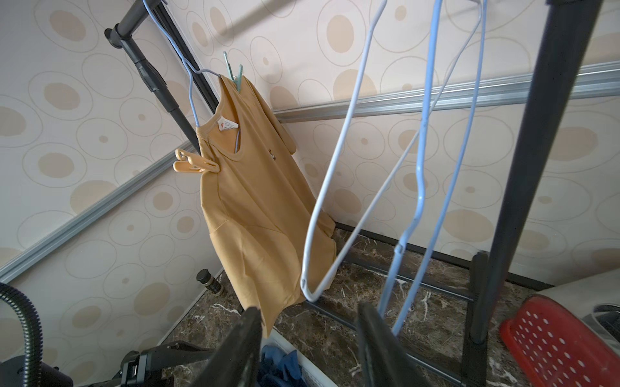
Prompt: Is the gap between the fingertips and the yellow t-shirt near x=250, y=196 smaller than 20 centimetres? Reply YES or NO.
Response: NO

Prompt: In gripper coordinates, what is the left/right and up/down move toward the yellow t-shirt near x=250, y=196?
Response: 9.6 centimetres left / 7.3 centimetres down

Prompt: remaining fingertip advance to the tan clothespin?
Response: Around 18.8 centimetres

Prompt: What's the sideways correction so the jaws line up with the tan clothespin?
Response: 14.5 centimetres left

